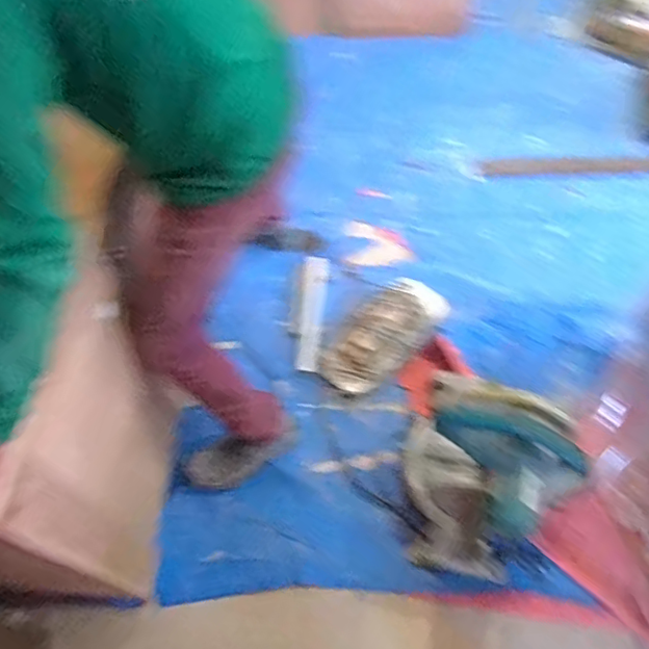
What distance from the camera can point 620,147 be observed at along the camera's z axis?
6.810 ft

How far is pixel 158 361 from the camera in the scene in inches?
47.37

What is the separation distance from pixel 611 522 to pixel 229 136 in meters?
1.191

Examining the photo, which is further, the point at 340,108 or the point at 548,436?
the point at 340,108

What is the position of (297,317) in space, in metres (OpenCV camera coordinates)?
(-0.078, -0.020, 1.758)

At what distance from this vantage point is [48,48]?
656mm

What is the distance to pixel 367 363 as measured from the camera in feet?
5.346

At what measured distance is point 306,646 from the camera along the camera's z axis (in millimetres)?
1288

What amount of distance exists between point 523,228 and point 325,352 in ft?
2.501

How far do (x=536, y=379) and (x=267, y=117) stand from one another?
106.8 centimetres

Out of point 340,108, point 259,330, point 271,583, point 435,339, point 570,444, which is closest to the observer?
point 570,444

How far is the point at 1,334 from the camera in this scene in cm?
67.5

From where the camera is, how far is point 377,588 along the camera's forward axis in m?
1.373

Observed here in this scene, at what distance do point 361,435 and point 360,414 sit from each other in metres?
0.056

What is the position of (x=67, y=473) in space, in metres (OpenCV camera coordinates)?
(-0.407, 0.236, 0.946)

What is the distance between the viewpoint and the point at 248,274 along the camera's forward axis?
191.3cm

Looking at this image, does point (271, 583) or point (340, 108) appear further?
point (340, 108)

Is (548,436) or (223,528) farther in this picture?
(223,528)

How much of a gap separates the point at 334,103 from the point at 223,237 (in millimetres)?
1327

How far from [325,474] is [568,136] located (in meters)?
1.501

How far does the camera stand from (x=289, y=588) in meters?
1.397

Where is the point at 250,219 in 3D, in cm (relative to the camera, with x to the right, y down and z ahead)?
(-13.5, -19.0, 108.7)

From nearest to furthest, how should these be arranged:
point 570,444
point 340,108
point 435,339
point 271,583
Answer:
point 570,444 → point 271,583 → point 435,339 → point 340,108
